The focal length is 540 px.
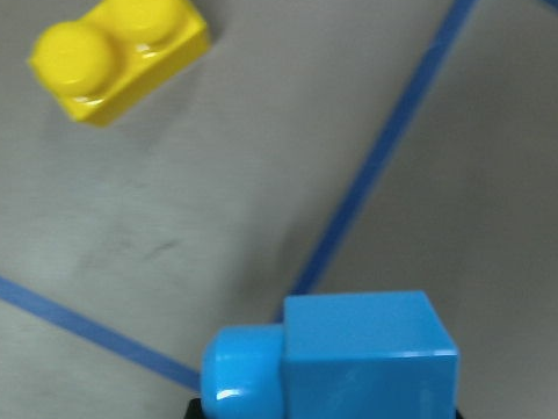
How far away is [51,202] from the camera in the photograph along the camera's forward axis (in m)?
0.25

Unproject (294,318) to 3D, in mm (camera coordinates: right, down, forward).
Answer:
(4, 26, 128)

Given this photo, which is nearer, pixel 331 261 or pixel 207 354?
pixel 207 354

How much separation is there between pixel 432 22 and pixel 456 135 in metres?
0.05

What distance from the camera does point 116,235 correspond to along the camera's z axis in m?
0.26

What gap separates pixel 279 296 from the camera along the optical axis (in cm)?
26.4

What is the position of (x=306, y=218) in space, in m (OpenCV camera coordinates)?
(0.014, 0.005, 0.261)

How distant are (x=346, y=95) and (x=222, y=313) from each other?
121mm

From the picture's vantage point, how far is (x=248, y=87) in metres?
0.25

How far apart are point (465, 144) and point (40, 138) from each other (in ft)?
0.66

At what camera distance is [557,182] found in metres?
0.27

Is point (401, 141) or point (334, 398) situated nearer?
point (334, 398)

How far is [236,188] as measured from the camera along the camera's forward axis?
25.7cm

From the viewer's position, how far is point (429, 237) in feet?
0.87

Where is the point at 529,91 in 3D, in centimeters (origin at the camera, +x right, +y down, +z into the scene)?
(12.1, -5.7, 26.1)

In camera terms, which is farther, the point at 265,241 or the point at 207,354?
the point at 265,241

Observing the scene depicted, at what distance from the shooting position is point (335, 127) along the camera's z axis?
0.844ft

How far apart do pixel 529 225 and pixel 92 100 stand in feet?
0.70

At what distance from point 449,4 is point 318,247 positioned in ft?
0.43

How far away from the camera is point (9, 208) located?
9.88 inches

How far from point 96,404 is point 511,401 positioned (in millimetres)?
212
